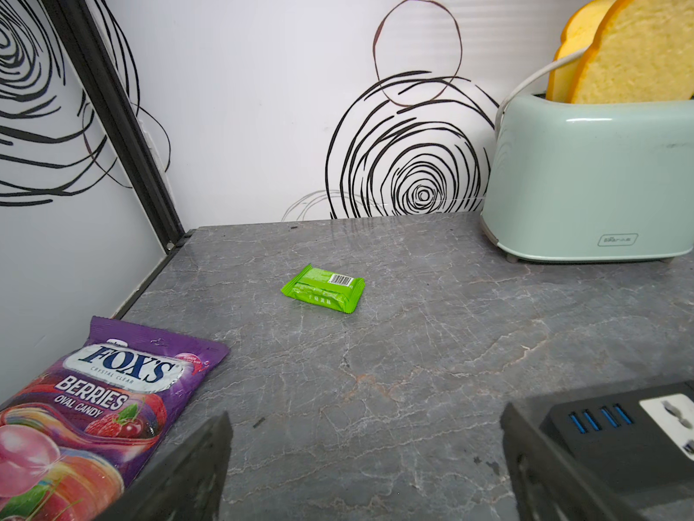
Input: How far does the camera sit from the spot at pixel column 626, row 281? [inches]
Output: 12.2 in
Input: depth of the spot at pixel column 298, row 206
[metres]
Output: 0.507 m
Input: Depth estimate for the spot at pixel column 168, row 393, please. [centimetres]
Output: 23.2 cm
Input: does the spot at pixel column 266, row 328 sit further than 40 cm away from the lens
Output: No
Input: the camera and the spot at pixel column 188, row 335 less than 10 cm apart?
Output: No
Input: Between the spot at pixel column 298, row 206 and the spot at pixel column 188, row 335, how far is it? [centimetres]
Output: 26.9 cm
